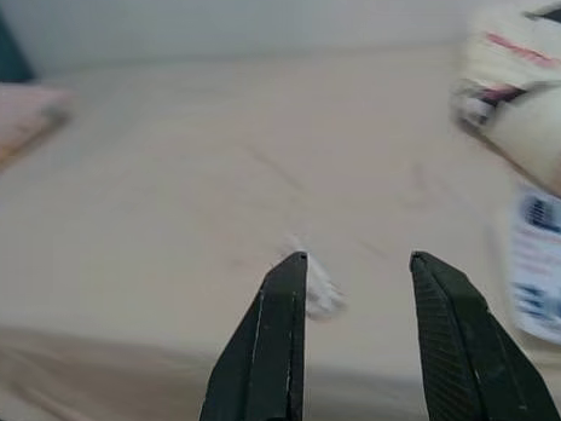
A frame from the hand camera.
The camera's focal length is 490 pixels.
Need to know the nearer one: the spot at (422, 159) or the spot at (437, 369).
spot at (437, 369)
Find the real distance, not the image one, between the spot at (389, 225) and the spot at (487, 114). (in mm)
231
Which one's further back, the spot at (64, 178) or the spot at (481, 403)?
spot at (64, 178)
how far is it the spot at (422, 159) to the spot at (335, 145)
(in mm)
159
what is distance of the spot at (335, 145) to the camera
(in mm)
859
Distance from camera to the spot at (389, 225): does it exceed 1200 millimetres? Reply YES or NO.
NO.
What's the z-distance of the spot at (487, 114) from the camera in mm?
713
